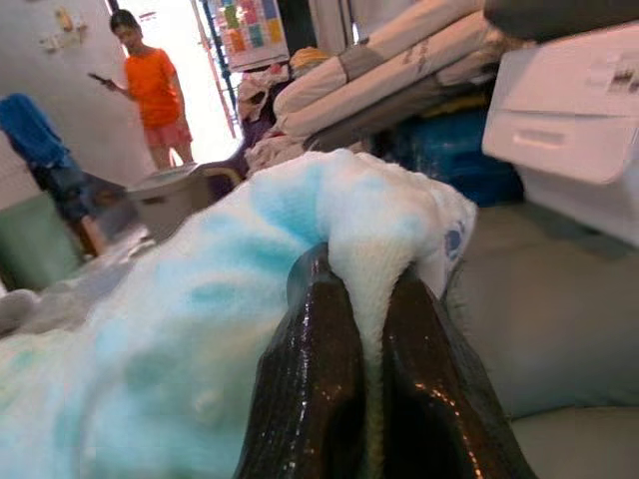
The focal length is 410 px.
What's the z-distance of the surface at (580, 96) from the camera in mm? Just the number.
607

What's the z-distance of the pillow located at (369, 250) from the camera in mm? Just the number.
73

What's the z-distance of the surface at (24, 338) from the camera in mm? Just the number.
173

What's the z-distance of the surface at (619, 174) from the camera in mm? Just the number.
524

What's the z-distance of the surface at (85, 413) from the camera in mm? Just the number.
98

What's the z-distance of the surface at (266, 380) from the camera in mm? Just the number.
61

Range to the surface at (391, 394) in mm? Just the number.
62

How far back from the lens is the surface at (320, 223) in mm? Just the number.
103

